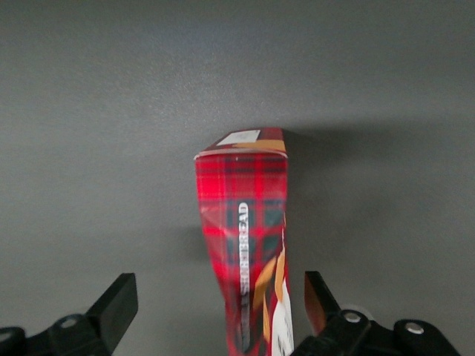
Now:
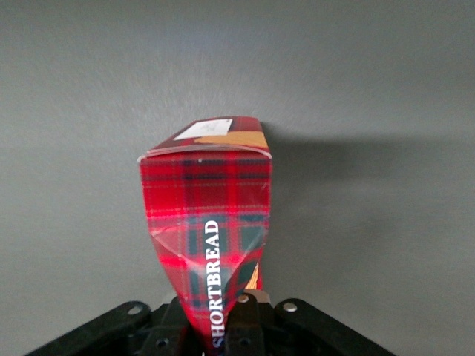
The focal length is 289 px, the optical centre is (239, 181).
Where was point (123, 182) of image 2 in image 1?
[144, 173]
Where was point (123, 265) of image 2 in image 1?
[147, 250]
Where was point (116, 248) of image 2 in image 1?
[140, 234]
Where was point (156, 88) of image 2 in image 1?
[171, 85]
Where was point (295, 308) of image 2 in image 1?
on the gripper
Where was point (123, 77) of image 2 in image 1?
[140, 76]
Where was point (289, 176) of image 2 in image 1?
[296, 162]
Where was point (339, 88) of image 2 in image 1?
[341, 78]
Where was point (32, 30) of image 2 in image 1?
[53, 36]
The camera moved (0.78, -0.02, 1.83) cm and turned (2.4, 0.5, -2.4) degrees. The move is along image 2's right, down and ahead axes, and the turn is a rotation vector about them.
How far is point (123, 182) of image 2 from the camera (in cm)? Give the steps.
Match in image 1: (144, 173)
Lens distortion: small
Without the rotation = (144, 173) rotated by (-2.4, -0.5, 2.4) degrees = (141, 181)
Parallax in x = 141 − 123 = 18 px
Pixels from centre = 141 − 239 = -98 px
Depth = (focal length × move right − pixels from centre × move ahead) ÷ parallax = (289 × 0.78 − (-98) × 1.83) ÷ 18 = (225.42 − (-179.34)) ÷ 18 = 404.76 ÷ 18 = 22.5 cm
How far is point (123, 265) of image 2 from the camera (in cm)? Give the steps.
Match in image 1: (147, 250)
Lens distortion: small
Without the rotation = (147, 250) rotated by (-2.4, -0.5, 2.4) degrees = (140, 259)
Parallax in x = 140 − 123 = 17 px
Pixels from centre = 140 − 239 = -99 px
Depth = (focal length × move right − pixels from centre × move ahead) ÷ parallax = (289 × 0.78 − (-99) × 1.83) ÷ 17 = (225.42 − (-181.17)) ÷ 17 = 406.59 ÷ 17 = 23.9 cm
